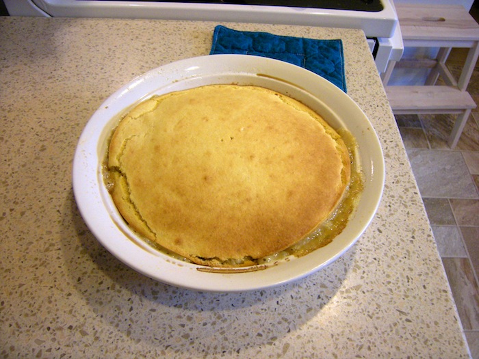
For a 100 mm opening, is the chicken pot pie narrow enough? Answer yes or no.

no

